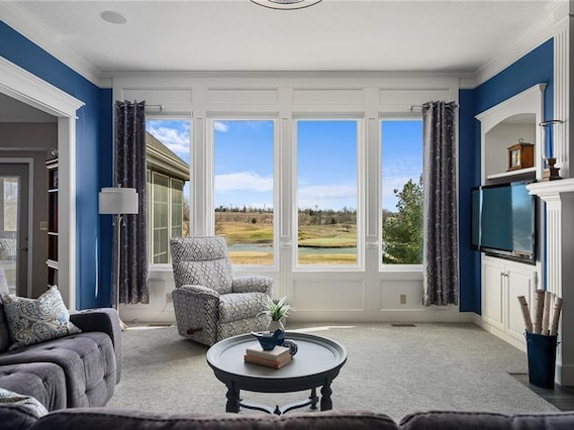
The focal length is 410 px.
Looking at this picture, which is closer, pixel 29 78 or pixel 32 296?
pixel 29 78

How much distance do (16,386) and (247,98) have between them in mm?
3844

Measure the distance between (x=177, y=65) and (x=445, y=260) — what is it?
12.7 ft

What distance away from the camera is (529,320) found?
3210 millimetres

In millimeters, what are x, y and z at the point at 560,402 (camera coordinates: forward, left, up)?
(2820, -1884, -1292)

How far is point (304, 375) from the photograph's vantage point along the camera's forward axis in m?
2.15

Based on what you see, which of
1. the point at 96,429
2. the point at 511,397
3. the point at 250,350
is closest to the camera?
the point at 96,429

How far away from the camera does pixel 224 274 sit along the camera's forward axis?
4.49m

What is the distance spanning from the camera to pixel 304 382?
2.15m

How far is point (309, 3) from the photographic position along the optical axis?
3171 millimetres

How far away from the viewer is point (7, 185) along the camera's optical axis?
6076mm

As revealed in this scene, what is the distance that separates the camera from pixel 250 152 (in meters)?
5.10

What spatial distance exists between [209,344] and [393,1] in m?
3.36

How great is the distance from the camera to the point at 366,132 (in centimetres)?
497

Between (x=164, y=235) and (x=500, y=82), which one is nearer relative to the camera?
(x=500, y=82)

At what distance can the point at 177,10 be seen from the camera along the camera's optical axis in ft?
11.2

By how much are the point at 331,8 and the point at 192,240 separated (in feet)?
8.67

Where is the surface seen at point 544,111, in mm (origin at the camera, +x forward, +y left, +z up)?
(3635, -2285, 920)

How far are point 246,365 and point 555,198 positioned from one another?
2630mm

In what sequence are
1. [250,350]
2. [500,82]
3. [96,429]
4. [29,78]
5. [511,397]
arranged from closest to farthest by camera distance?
[96,429] < [250,350] < [511,397] < [29,78] < [500,82]

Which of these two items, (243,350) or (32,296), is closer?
(243,350)

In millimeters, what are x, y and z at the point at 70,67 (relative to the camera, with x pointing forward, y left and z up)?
(4283, 2263, 1546)

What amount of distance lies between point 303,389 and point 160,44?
11.7ft
